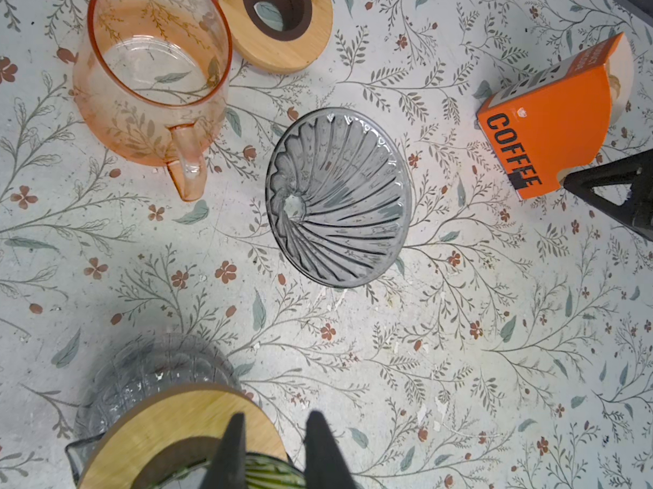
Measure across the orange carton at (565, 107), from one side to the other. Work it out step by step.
True size ≈ 9.3 cm
Edges: (546, 68), (592, 160)
Size in pixels = √((592 - 546)² + (160 - 68)²) = 103 px
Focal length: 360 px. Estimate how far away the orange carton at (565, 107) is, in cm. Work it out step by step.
Depth = focal length · true size / size in pixels = 360 · 9.3 / 103 = 32.5 cm
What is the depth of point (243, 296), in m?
0.29
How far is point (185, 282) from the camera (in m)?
0.28
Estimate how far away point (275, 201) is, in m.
0.22
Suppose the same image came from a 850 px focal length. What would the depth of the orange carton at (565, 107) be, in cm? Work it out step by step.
Depth = focal length · true size / size in pixels = 850 · 9.3 / 103 = 76.7 cm
